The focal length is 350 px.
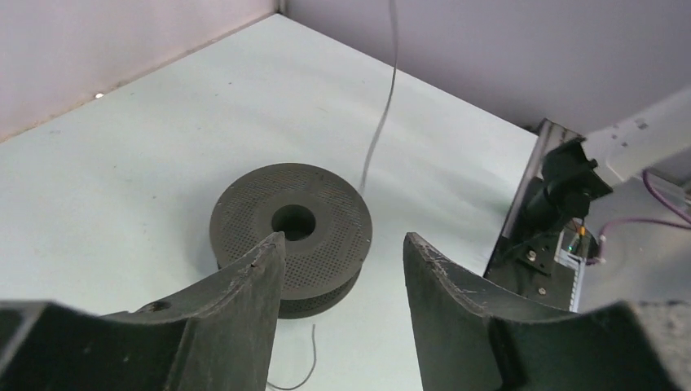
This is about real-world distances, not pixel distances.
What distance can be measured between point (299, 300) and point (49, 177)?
41.9 centimetres

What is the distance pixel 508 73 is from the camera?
756mm

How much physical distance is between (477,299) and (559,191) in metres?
0.483

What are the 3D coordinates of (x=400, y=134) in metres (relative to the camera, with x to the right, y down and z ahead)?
(0.100, -0.116, 0.669)

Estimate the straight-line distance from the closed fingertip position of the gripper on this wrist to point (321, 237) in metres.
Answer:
0.281

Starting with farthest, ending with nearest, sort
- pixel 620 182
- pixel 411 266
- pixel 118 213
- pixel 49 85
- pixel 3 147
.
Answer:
pixel 49 85 → pixel 3 147 → pixel 118 213 → pixel 620 182 → pixel 411 266

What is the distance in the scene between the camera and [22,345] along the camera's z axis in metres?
0.033

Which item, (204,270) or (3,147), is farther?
(3,147)

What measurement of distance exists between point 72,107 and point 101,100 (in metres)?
0.045

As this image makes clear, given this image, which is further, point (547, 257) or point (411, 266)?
point (547, 257)

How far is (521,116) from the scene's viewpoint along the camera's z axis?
2.628 feet

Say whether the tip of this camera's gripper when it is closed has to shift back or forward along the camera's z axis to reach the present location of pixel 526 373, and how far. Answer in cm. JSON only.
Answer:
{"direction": "back", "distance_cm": 9.5}

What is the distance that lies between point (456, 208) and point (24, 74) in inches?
27.59

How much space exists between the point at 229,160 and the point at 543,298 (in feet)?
1.687

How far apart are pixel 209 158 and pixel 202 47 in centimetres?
35.7

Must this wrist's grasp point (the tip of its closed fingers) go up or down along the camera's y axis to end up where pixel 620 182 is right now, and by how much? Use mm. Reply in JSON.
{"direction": "up", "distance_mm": 37}

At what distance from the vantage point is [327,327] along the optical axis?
0.428 metres

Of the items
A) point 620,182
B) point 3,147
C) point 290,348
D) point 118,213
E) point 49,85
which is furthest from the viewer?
point 49,85

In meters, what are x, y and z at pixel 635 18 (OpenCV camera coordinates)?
(0.490, -0.302, 0.591)

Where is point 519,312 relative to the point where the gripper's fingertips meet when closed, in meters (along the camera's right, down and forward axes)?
(0.035, 0.003, -0.082)

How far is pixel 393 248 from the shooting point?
510 millimetres

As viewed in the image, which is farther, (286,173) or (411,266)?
(286,173)

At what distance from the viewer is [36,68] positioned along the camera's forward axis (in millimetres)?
534

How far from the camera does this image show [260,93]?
687 millimetres

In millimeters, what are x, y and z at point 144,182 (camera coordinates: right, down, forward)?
(-302, -19, 517)

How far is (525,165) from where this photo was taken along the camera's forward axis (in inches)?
26.39

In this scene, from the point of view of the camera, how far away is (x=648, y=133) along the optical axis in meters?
0.409
